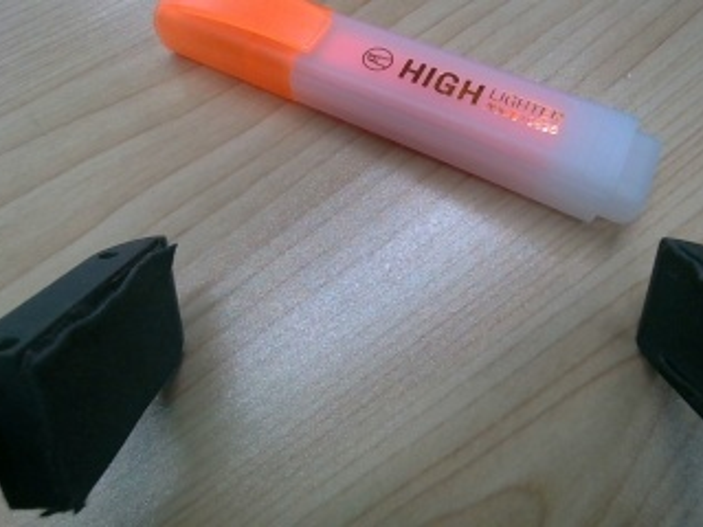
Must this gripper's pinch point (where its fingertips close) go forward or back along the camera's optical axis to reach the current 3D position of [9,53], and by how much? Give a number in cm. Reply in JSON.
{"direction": "forward", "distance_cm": 1.8}

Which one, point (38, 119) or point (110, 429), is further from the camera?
point (38, 119)

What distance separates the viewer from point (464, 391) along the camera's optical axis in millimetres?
91

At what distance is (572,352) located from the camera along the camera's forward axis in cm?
9.3

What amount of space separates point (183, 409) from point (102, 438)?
2.5 cm

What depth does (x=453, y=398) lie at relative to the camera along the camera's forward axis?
9.1 centimetres

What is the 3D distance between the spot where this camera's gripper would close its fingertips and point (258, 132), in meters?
0.055

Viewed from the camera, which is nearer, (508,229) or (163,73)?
(508,229)

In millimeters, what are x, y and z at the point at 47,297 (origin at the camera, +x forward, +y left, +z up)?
(66, 41, -5)

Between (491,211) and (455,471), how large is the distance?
0.055m

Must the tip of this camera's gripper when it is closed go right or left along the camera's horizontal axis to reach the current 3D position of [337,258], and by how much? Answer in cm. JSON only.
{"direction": "left", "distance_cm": 2.0}

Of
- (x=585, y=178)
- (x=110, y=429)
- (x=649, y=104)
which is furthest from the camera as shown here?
(x=649, y=104)

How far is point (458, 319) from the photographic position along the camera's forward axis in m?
0.097

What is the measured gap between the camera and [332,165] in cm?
11.2

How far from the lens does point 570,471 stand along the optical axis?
3.33 inches

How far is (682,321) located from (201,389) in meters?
0.086

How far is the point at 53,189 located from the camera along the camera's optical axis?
0.369ft

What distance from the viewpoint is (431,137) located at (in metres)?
0.103

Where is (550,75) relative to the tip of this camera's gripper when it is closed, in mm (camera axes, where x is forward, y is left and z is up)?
(9, -35, 55)

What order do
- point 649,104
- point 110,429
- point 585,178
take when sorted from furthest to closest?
point 649,104
point 585,178
point 110,429

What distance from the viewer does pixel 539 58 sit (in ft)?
0.403

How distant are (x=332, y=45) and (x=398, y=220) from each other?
0.043 m

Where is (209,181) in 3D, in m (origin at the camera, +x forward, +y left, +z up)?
(0.112, 0.032, 0.019)

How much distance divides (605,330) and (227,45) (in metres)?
0.106

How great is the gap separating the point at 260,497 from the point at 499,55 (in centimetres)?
11.8

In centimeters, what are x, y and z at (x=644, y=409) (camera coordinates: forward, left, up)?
(8.8, -5.7, -2.8)

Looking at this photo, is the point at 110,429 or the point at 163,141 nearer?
the point at 110,429
